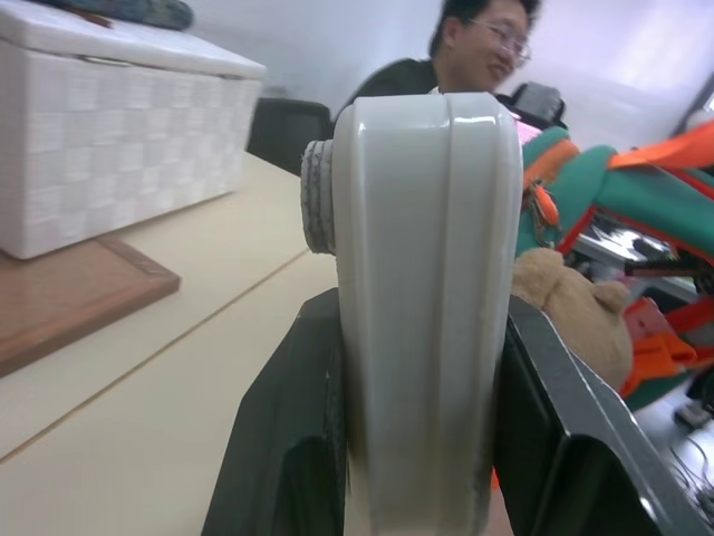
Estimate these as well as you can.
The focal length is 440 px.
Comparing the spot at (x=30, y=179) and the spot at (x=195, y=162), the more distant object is the spot at (x=195, y=162).
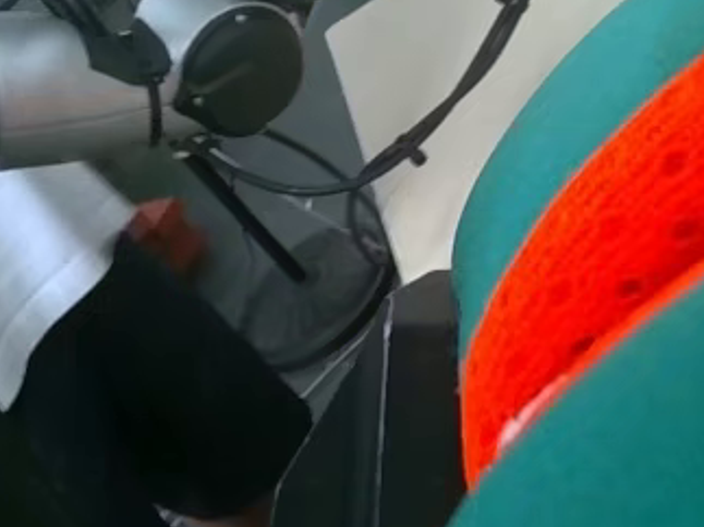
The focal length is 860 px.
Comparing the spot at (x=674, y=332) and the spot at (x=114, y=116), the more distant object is the spot at (x=114, y=116).
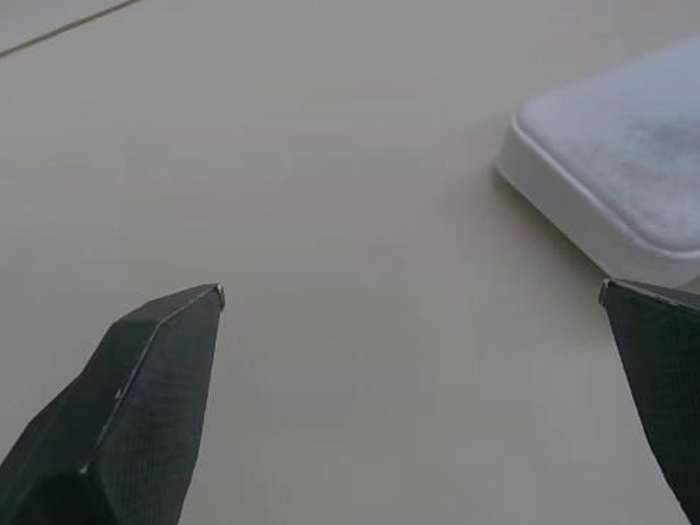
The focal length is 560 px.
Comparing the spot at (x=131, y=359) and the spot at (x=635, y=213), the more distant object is the spot at (x=635, y=213).
